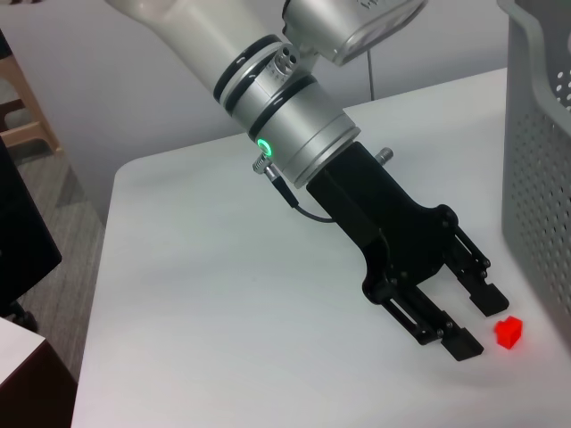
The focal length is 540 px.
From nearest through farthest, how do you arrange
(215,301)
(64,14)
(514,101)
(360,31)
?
(360,31) → (514,101) → (215,301) → (64,14)

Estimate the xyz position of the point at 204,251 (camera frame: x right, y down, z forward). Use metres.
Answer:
(-0.078, 0.031, 0.491)

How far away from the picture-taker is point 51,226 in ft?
6.014

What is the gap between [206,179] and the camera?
0.582 meters

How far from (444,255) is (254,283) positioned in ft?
0.550

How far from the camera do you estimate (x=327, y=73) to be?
2.112 ft

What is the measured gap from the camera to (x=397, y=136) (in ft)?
1.882

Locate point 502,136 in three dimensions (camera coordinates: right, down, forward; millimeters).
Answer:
(209, -79, 538)

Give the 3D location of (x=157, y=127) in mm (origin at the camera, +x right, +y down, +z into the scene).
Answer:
(-161, -109, 656)

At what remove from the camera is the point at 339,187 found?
323 mm

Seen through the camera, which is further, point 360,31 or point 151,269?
point 151,269

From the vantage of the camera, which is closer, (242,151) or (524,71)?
(524,71)

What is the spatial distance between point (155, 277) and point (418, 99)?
35.9 centimetres

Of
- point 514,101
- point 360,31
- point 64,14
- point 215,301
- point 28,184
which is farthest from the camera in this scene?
point 28,184

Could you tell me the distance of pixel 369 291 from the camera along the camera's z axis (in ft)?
1.107

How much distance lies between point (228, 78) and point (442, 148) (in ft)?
0.954

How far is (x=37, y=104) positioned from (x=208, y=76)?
82.47 inches

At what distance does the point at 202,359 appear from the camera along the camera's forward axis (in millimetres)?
398

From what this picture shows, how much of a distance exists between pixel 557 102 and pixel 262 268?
0.259m

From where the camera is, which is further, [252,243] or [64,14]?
[64,14]

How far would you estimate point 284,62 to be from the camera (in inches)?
12.58

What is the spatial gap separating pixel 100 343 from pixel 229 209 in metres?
0.174

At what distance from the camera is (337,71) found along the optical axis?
25.38 inches
